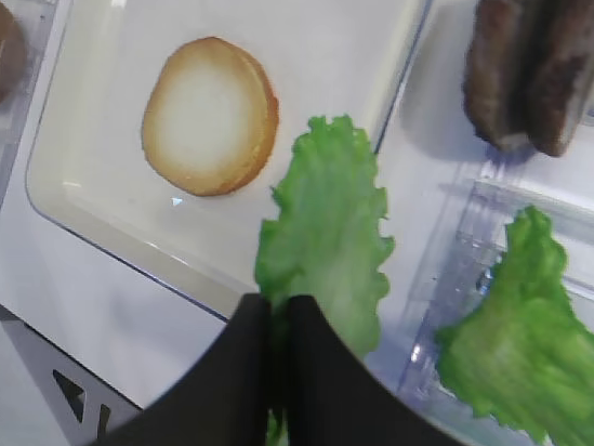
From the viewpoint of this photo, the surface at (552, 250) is 18.9 cm away.
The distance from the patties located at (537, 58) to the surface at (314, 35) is 15.7 cm.
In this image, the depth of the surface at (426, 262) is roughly 28.4 cm.
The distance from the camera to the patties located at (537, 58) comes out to 18.3 cm.
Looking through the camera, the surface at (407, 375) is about 28.5 cm away.
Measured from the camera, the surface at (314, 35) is 31.1 cm away.
